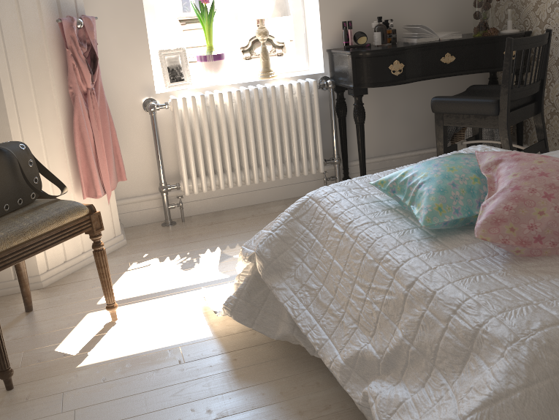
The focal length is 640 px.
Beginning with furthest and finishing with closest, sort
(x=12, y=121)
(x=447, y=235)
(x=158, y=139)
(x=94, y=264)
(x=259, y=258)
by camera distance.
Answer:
(x=158, y=139) → (x=94, y=264) → (x=12, y=121) → (x=259, y=258) → (x=447, y=235)

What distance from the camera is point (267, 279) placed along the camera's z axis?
1978 millimetres

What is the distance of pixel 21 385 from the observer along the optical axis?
6.83 feet

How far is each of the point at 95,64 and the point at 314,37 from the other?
1314 millimetres

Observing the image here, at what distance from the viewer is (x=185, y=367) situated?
6.82 feet

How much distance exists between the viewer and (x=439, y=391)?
1.21m

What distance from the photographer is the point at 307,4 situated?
3.67 metres

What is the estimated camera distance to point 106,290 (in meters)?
2.41

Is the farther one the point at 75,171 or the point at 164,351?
the point at 75,171

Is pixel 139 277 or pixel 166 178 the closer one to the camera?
pixel 139 277

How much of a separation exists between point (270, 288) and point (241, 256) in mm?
341

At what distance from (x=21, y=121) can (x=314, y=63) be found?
5.70ft

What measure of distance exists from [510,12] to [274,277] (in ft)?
7.91

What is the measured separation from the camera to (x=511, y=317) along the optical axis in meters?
1.14

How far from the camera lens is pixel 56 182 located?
2371 millimetres

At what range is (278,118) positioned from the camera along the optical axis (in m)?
3.53

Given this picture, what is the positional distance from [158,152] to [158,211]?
1.17ft

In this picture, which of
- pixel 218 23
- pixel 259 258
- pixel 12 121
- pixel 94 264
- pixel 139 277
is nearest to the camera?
pixel 259 258

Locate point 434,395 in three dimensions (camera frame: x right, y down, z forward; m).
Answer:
(0.29, 0.34, 1.22)

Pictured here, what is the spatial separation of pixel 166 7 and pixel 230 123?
769 millimetres

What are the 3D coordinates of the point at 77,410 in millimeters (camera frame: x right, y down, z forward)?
(-584, 575, 1918)

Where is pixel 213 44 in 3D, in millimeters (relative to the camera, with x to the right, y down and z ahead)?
(-381, -947, 3649)

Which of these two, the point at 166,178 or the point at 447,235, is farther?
the point at 166,178
